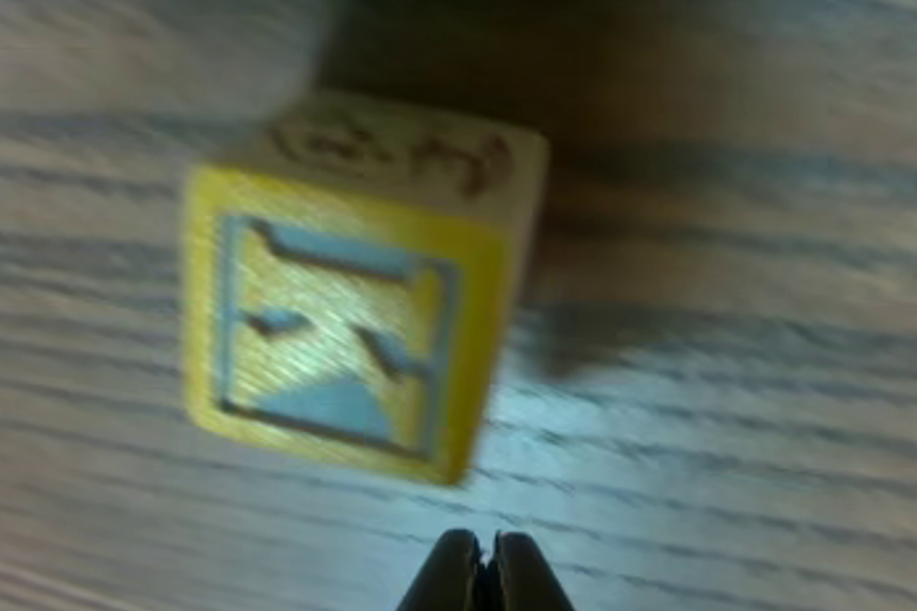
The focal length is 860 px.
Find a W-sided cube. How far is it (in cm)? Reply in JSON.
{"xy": [359, 219], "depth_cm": 7.7}
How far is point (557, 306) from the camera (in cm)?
11.0
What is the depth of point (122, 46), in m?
0.105
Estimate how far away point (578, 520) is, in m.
0.124
